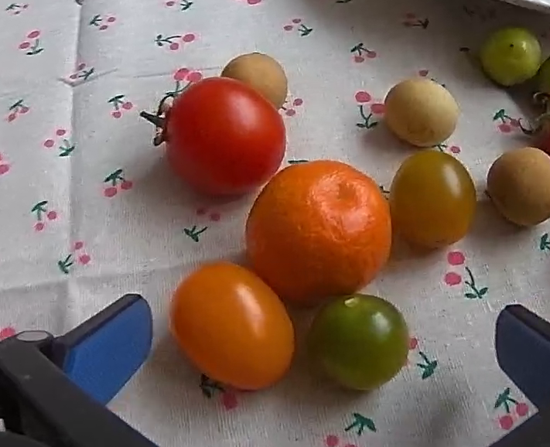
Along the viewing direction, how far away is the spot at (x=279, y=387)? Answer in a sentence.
The distance between the camera and the spot at (x=279, y=387) comes out to 164 millimeters.

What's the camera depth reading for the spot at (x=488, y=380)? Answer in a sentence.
Seen from the camera, the spot at (x=488, y=380) lies at a depth of 160 millimeters.

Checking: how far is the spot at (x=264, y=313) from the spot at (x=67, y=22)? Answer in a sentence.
The real-world distance between the spot at (x=264, y=313) and the spot at (x=67, y=22) is approximately 191 millimeters.

